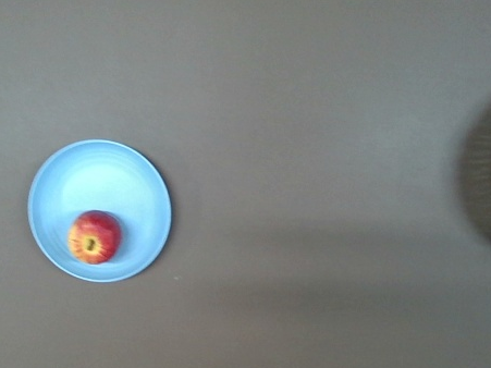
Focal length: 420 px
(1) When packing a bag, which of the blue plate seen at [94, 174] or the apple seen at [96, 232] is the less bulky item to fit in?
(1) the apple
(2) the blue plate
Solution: 1
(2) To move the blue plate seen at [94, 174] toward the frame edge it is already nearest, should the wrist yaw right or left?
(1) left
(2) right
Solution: 2
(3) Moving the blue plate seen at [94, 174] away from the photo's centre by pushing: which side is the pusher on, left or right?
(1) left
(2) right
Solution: 2
